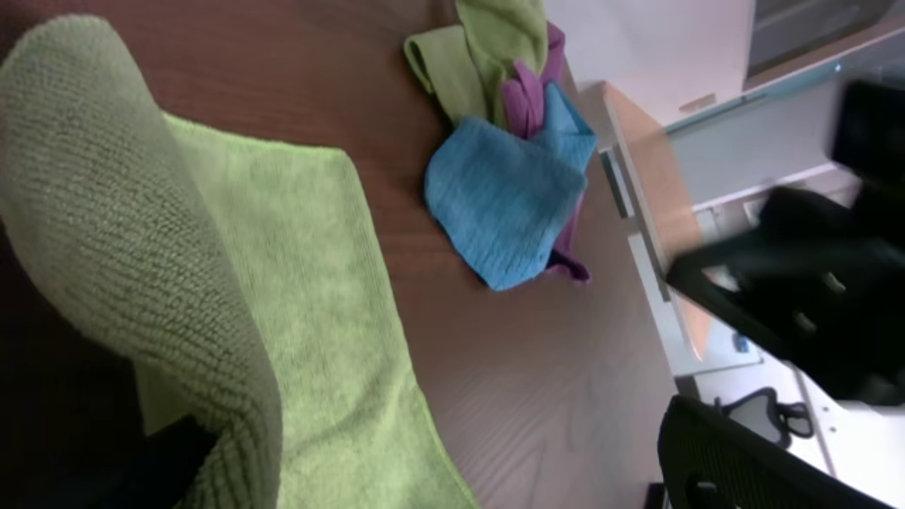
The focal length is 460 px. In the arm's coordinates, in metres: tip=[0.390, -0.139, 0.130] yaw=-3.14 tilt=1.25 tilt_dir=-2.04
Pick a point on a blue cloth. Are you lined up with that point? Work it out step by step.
Blue cloth: at (504, 181)
Where the gripper would land, going straight down: (137, 463)
Error right in the image ~ 0.214 m
Error up in the image ~ 0.265 m
Image right, in the arm's axes = (cos(yaw), sin(yaw)) = (cos(-3.14), sin(-3.14)) = (-1.000, -0.002)
Image up, in the arm's axes = (-sin(yaw), cos(yaw)) = (0.002, -1.000)
Move = error right * image right + error up * image up = 0.214 * (-1.000, -0.002) + 0.265 * (0.002, -1.000) = (-0.213, -0.265) m
Goal = tip + move = (0.390, -0.139) + (-0.213, -0.265) = (0.177, -0.404) m
Distance to move = sqrt((-0.213)**2 + (-0.265)**2) = 0.340 m
Lined up (within 0.02 m)? 0.340 >= 0.02, so no
